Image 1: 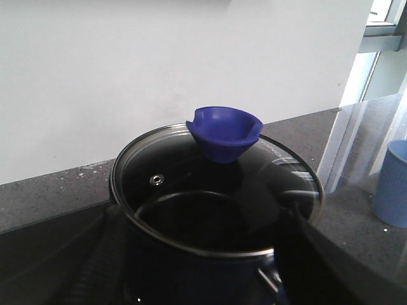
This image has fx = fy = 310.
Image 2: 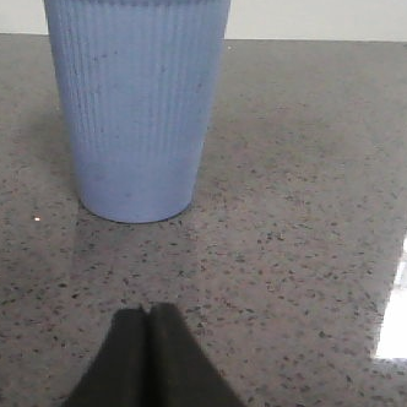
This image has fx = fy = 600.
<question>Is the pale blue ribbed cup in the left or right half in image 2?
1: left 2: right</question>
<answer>1: left</answer>
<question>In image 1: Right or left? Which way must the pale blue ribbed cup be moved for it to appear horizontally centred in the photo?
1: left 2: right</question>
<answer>1: left</answer>
